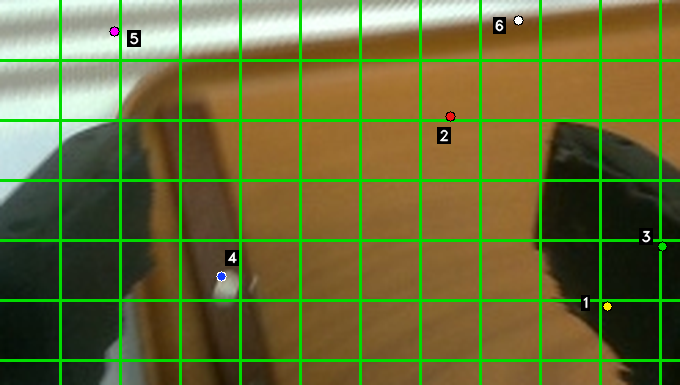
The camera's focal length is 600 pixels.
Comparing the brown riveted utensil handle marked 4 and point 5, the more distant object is point 5.
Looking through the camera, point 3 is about 8 cm away.
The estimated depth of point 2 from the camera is 20 cm.
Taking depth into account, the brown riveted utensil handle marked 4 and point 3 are 11 cm apart.
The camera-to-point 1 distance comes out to 9 cm.
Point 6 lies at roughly 22 cm from the camera.
